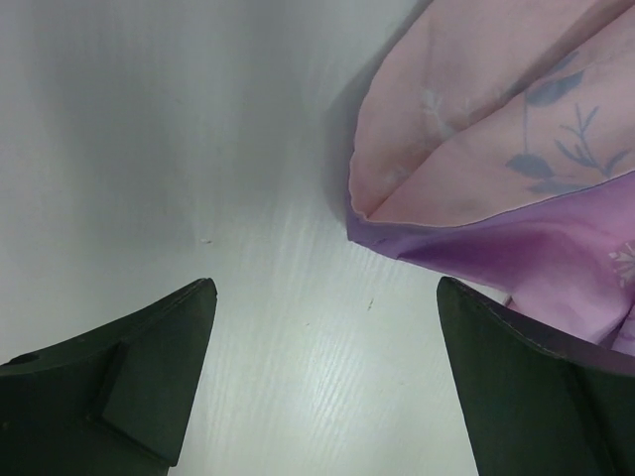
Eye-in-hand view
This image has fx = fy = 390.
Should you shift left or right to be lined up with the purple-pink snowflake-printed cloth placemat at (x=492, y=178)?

right

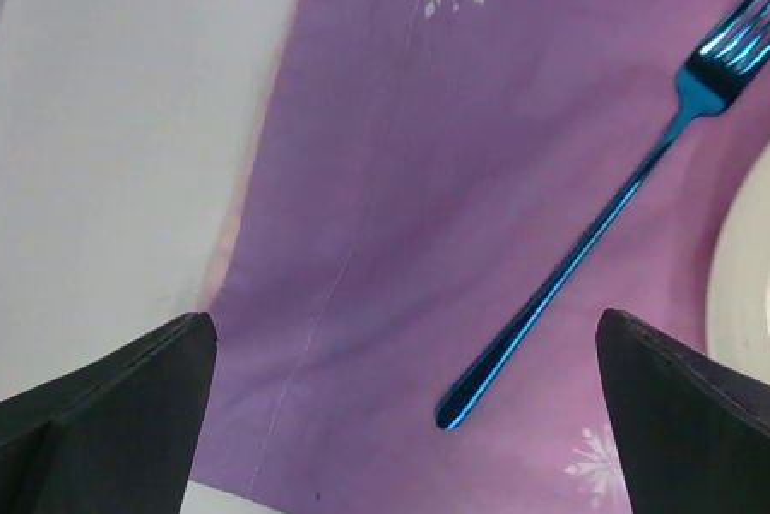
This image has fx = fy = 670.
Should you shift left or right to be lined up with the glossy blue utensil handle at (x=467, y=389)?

right

